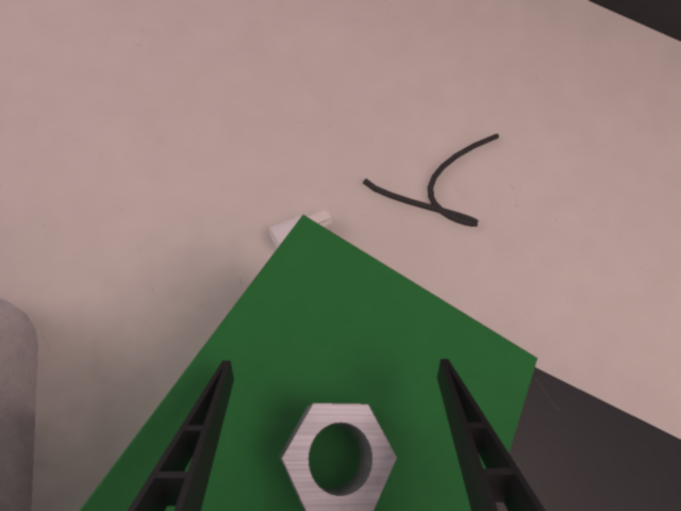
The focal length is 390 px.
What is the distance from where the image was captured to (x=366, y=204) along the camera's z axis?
1.001ft

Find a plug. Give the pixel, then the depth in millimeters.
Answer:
(284, 228), 268 millimeters

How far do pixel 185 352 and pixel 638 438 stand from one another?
308 mm

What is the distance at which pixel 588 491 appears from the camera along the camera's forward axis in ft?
0.817

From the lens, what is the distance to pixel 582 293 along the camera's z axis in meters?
0.311

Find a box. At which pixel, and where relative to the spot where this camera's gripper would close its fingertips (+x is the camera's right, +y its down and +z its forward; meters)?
(332, 352), offset (-0.002, -0.001, 0.020)

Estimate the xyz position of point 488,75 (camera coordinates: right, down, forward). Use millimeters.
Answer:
(151, -183, 399)

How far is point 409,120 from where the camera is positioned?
1.151ft

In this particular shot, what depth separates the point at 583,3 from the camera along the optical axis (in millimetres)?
494

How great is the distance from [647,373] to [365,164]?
265mm

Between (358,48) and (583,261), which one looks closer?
(583,261)

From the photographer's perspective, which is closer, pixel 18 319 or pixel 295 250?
pixel 295 250

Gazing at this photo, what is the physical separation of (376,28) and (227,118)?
192mm

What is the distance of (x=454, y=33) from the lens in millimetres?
416

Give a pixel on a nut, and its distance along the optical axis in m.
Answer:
[368,467], 0.128 m

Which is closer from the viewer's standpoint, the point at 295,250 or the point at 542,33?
the point at 295,250

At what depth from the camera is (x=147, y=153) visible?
0.285 metres

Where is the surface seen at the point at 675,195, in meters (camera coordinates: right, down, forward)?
(0.324, -0.058, 0.380)

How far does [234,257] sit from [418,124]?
0.203m

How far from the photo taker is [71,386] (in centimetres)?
21.7
